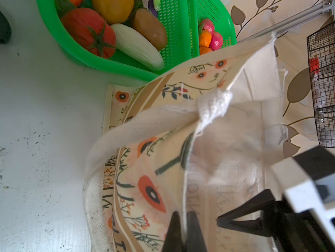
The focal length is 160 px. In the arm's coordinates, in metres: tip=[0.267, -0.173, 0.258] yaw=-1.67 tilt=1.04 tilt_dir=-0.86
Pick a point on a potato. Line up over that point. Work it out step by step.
Potato: at (150, 29)
Spot straight below the gripper: (63, 188)
Gap right in the picture ~ 0.093 m
Gap up in the picture ~ 0.298 m
Picture right, in the arm's axes = (cos(yaw), sin(yaw)) = (cos(-1.67), sin(-1.67)) = (-0.099, -0.995)
Picture up, in the arm's axes = (-sin(yaw), cos(yaw)) = (0.995, -0.099)
Move = gap right * picture right + gap up * picture up = 0.093 * (-0.099, -0.995) + 0.298 * (0.995, -0.099) = (0.287, -0.122) m
New position = tip + move = (0.267, -0.173) + (0.287, -0.122) = (0.554, -0.295) m
Distance to move = sqrt(0.287**2 + (-0.122)**2) = 0.312 m
Lined up to begin with (within 0.02 m)? 0.312 >= 0.02, so no
